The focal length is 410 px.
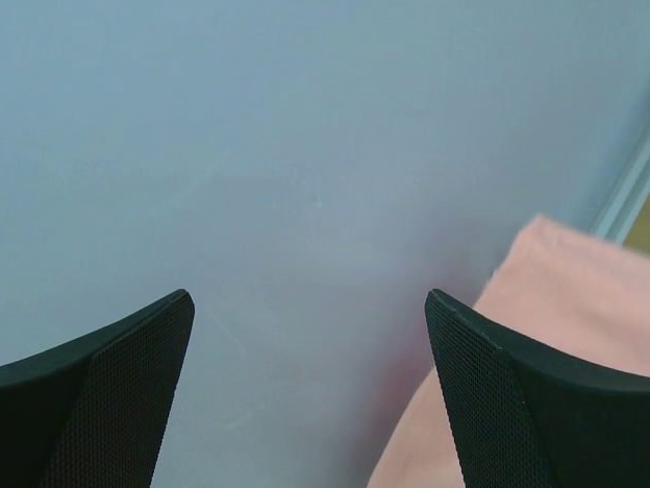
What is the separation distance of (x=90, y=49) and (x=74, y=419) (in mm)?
151

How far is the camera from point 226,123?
200mm

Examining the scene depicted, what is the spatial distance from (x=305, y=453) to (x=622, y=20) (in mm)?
448

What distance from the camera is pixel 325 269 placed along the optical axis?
0.250m

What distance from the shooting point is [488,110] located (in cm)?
29.4

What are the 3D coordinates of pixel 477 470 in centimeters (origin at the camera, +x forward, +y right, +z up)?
(10.1, 3.8, -5.7)

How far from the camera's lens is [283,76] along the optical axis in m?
0.211

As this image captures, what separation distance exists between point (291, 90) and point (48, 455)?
0.616 feet

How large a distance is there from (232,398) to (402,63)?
22.4 cm

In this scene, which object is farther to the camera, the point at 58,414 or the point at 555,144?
the point at 555,144

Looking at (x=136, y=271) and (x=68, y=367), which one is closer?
(x=68, y=367)

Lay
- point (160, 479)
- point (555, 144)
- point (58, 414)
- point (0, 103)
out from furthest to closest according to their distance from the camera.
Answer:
1. point (555, 144)
2. point (160, 479)
3. point (0, 103)
4. point (58, 414)

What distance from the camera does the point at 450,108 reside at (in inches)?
10.84

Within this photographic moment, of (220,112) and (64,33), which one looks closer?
(64,33)

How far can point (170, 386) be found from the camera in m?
0.127

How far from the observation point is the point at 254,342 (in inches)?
9.25

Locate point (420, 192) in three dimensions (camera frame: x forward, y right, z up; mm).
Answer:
(277, 65, 35)

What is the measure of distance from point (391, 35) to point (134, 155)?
0.159 meters

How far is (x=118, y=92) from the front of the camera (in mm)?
174

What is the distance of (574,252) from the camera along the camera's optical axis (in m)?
0.261

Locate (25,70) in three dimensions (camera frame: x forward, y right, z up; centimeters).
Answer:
(15.7, -11.6, 6.7)

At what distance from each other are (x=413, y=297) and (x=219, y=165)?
0.167m

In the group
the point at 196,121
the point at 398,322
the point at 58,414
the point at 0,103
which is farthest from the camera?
the point at 398,322
